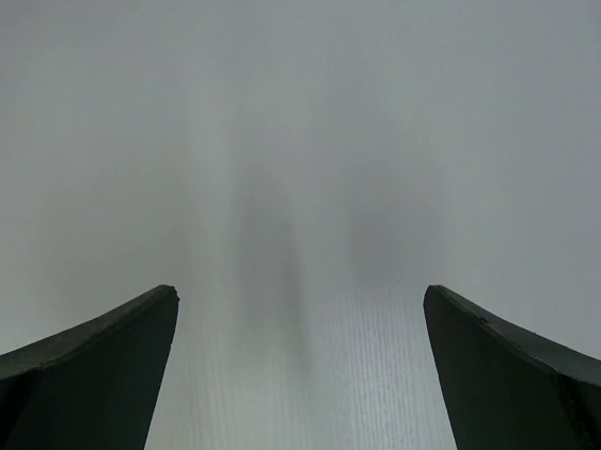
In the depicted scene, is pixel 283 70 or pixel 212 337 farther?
pixel 283 70

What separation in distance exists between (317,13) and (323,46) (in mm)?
32

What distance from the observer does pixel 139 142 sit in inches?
12.72

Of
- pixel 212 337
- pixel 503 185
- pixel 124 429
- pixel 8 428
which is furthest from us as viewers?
pixel 503 185

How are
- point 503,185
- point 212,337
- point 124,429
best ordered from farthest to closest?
point 503,185 → point 212,337 → point 124,429

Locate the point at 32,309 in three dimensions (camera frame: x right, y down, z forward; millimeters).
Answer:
(-187, 59, 292)

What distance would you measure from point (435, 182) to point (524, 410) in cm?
26.6

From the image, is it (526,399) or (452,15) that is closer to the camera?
(526,399)

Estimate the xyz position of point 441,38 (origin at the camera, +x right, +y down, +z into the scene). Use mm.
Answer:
(122, -161, 360)

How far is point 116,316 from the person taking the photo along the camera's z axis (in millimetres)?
109

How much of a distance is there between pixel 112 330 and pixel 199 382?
8.18 inches

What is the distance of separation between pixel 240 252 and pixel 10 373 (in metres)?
0.237

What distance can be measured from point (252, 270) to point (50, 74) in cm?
22.2

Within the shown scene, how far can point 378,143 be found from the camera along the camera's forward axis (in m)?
0.334

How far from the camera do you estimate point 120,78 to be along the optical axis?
1.096ft

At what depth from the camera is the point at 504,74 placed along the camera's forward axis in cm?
35.7

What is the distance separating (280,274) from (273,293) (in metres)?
0.015

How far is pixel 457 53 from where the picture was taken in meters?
0.358

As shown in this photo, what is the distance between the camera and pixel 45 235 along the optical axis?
0.304 m

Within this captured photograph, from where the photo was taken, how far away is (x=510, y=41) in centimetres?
36.4

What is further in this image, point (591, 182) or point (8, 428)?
point (591, 182)

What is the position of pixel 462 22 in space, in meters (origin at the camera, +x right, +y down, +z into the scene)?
(0.142, -0.177, 0.365)

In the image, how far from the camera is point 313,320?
0.302m
